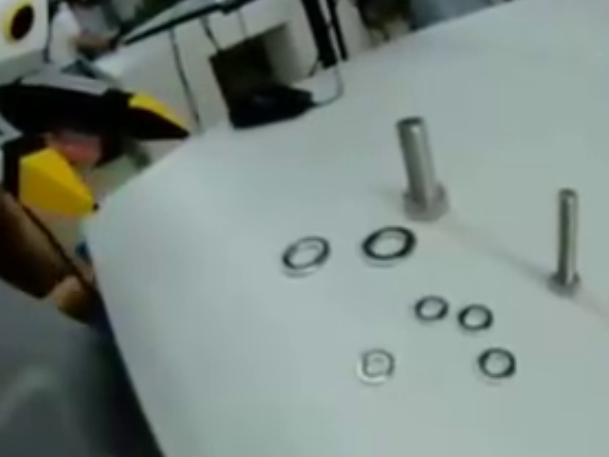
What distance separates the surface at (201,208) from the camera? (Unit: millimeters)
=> Its depth is about 439 millimeters.
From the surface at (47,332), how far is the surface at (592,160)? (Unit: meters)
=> Looks like 0.423 meters.
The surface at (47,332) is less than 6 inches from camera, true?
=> no
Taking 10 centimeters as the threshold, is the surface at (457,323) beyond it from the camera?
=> yes
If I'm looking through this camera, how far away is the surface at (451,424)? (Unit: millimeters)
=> Roughly 186 millimeters from the viewpoint.
